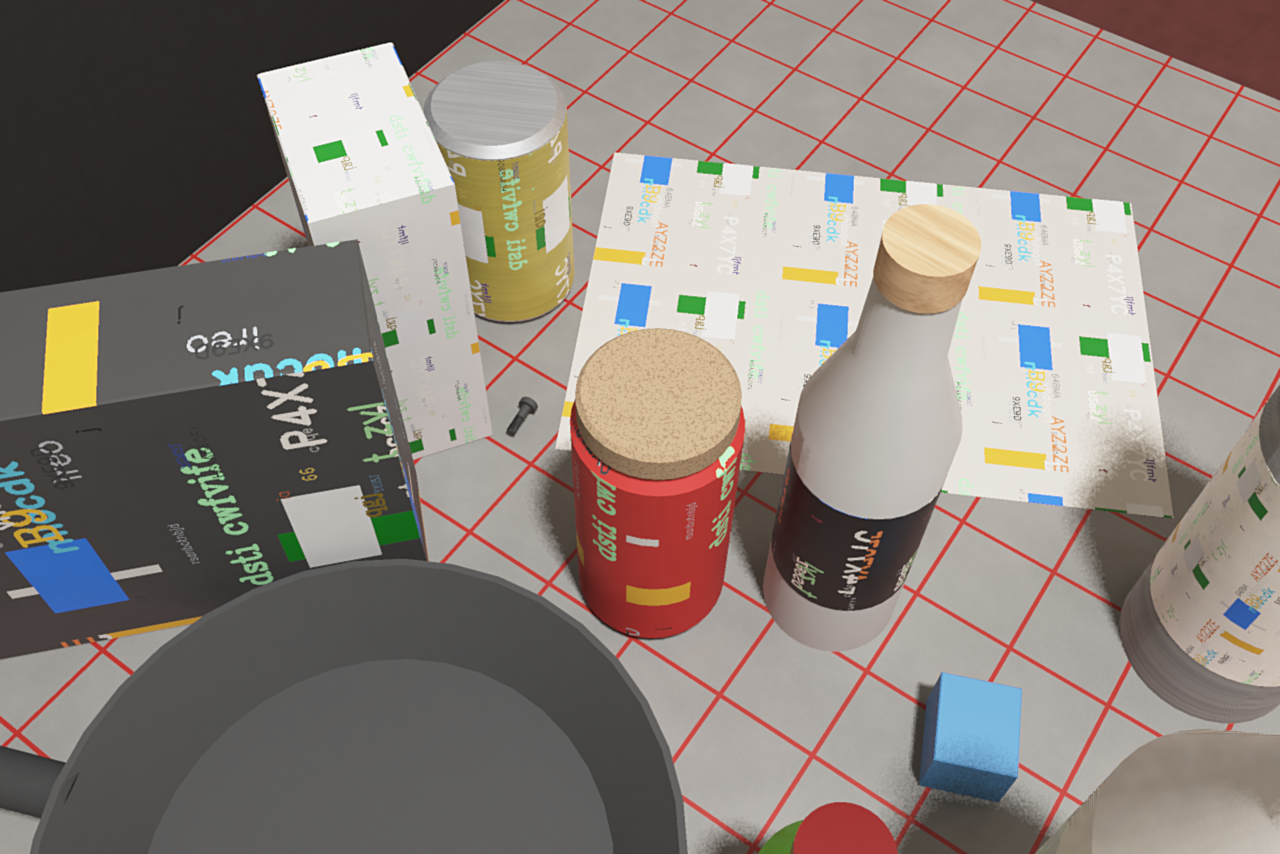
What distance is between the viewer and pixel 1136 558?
581mm

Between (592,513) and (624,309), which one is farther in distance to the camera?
(624,309)

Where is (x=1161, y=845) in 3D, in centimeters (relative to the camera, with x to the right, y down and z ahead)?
(12.5, 10.0, 30.0)

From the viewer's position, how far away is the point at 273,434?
1.504 ft

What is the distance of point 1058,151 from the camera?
2.415 feet

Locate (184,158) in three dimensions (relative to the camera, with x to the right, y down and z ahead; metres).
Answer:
(-0.314, -0.185, 0.861)

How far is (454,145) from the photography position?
1.840ft

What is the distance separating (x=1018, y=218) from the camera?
0.704 metres

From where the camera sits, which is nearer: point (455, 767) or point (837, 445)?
point (837, 445)

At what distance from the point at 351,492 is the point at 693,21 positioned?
0.441 m

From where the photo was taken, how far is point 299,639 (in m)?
0.530

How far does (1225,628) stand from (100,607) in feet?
1.498

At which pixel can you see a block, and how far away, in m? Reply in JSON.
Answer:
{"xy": [971, 737], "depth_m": 0.498}

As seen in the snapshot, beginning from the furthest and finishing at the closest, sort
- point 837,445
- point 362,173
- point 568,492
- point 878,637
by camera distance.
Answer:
1. point 568,492
2. point 878,637
3. point 362,173
4. point 837,445

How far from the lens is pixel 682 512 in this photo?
0.463 m

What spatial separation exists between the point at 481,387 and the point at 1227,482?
317mm

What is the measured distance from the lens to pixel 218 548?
51.2cm

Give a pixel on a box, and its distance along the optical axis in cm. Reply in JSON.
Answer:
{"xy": [397, 223], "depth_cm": 48.1}

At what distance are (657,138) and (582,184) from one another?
2.29 inches
